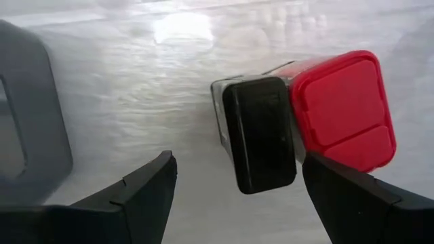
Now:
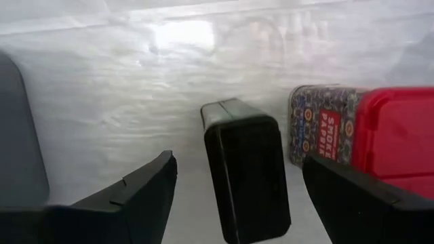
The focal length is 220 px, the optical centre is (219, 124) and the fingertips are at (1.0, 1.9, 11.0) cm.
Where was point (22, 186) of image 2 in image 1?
[50, 159]
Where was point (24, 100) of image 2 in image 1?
[51, 80]
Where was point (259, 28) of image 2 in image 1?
[258, 17]
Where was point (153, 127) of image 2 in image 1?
[167, 103]
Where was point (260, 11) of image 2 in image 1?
[257, 5]
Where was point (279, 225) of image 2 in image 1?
[287, 175]
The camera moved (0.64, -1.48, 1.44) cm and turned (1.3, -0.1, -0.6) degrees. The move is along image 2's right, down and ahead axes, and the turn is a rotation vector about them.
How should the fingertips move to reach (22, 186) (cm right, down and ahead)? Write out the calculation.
Same point in image 1: (50, 159)
Lens distortion: small
Corrected for the turn = (50, 159) rotated by (-1.3, 0.1, 0.6) degrees = (50, 162)
Parallax in x = 50 - 22 = 28 px
Pixels from centre = 50 - 219 = -169 px
Depth = (focal length · move right - pixels from centre · move ahead) / parallax = (220 · 0.64 - (-169) · 1.44) / 28 = (140.8 - (-243.36)) / 28 = 384.16 / 28 = 13.7 cm
Right of the camera = (x - centre x) · depth / focal length = (22 - 219) · 13.7 / 220 = -12.3 cm
Down from the camera = (y - centre y) · depth / focal length = (186 - 124) · 13.7 / 220 = 3.9 cm
Offset = (right, down, depth) - fingertips = (-12.3, 3.9, 13.7) - (1.0, 1.9, 11.0) = (-13.3, 2.0, 2.7) cm
Between the fingers? no
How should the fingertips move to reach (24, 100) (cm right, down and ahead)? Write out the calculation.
Same point in image 1: (51, 80)
Lens distortion: small
Corrected for the turn = (51, 80) rotated by (-1.3, 0.1, 0.6) degrees = (53, 83)
Parallax in x = 53 - 24 = 29 px
Pixels from centre = 53 - 219 = -166 px
Depth = (focal length · move right - pixels from centre · move ahead) / parallax = (220 · 0.64 - (-166) · 1.44) / 29 = (140.8 - (-239.04)) / 29 = 379.84 / 29 = 13.1 cm
Right of the camera = (x - centre x) · depth / focal length = (24 - 219) · 13.1 / 220 = -11.6 cm
Down from the camera = (y - centre y) · depth / focal length = (100 - 124) · 13.1 / 220 = -1.4 cm
Offset = (right, down, depth) - fingertips = (-11.6, -1.4, 13.1) - (1.0, 1.9, 11.0) = (-12.6, -3.3, 2.1) cm
Between the fingers? no
